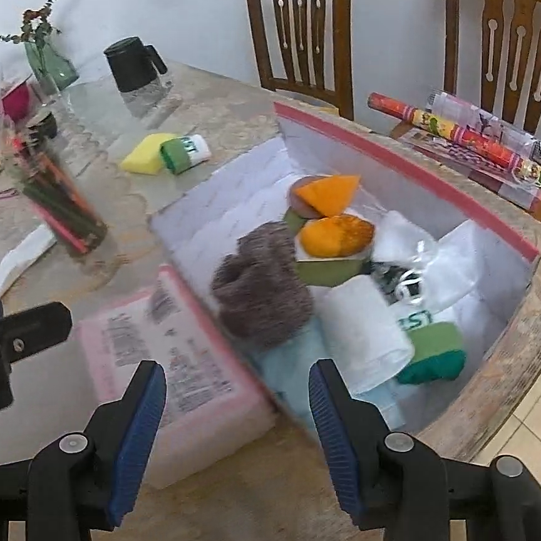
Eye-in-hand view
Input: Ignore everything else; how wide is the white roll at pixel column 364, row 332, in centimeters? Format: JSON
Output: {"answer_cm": 5}
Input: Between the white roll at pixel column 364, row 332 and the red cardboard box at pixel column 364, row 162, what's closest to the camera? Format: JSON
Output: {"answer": "white roll"}
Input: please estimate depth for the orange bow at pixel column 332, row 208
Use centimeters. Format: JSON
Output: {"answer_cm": 31}
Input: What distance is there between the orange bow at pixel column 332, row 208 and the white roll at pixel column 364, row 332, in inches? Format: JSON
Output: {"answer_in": 5}
